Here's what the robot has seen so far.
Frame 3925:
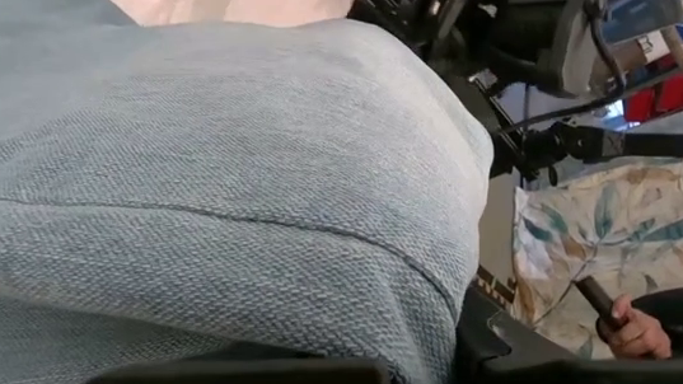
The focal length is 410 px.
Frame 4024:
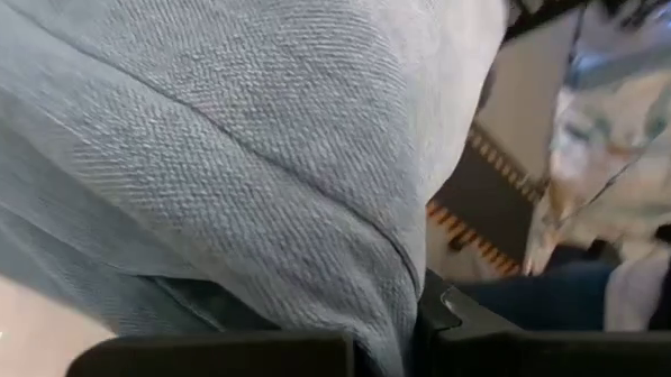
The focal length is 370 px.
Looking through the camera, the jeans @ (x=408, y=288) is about 3 inches away.
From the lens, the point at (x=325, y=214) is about 3 inches away.
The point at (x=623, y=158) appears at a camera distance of 76 inches.
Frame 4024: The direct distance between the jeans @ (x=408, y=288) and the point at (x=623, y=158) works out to 95 inches.
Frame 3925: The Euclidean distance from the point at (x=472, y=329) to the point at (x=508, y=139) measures 29 inches.
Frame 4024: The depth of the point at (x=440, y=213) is 64 inches.
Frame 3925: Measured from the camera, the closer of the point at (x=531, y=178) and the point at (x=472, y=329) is the point at (x=472, y=329).
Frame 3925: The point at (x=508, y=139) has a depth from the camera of 29 inches.
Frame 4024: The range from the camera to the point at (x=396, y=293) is 3 inches.
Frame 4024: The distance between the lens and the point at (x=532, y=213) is 81 inches.
